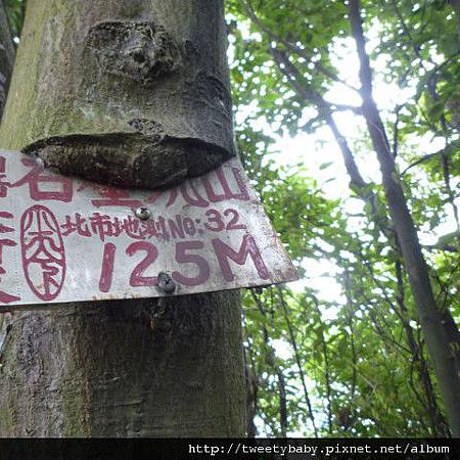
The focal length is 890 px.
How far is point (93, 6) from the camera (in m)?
0.81
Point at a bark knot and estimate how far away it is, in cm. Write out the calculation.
Position in the image: (134, 50)
Edge pixels: (86, 38), (178, 61)
Size in the image = sqrt((178 - 86)**2 + (61 - 38)**2) = 95 px
Real size ~ 8.3 cm
Depth = focal length * real size / size in the image = 890 * 8.3 / 95 = 77.8 cm
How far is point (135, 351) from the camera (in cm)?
73.4
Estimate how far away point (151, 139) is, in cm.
74.0
